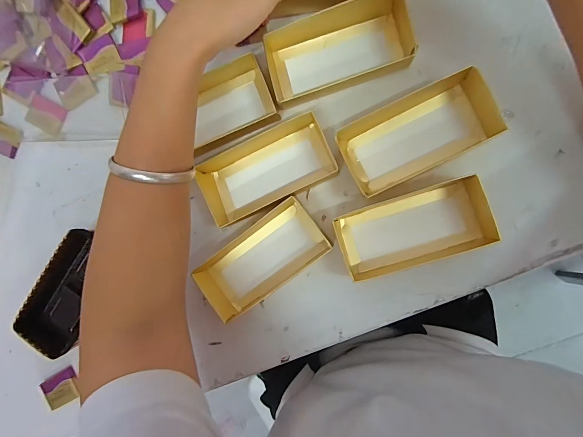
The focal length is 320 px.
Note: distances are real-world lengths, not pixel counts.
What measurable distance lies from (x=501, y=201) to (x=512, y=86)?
0.10m

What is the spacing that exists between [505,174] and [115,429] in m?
0.33

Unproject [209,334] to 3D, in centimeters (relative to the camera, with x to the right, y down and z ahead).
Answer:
(-8.0, 11.4, 31.0)

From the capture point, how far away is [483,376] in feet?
0.78

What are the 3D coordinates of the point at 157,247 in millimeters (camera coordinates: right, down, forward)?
(-94, 20, 223)

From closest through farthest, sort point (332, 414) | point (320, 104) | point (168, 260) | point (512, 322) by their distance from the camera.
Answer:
point (168, 260), point (332, 414), point (320, 104), point (512, 322)

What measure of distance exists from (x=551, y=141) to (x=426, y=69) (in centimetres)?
11.7

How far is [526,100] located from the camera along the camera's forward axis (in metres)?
0.26

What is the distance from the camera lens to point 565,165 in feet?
0.84

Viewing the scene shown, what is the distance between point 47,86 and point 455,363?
1.565 feet

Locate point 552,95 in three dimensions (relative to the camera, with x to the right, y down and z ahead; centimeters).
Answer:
(21.0, -9.9, 25.5)

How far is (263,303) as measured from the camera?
11.88 inches

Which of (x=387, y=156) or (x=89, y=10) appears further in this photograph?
(x=89, y=10)

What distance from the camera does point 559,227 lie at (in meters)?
0.26

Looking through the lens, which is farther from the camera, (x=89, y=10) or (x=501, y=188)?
(x=89, y=10)

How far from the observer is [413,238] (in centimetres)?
27.9

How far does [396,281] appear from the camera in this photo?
0.912ft

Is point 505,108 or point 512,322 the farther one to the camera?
point 512,322

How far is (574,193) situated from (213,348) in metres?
0.34

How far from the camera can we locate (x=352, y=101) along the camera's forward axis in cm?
28.7

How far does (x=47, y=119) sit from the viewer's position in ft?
1.09

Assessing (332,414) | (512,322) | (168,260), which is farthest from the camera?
(512,322)

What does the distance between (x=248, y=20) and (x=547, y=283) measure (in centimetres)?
106.6
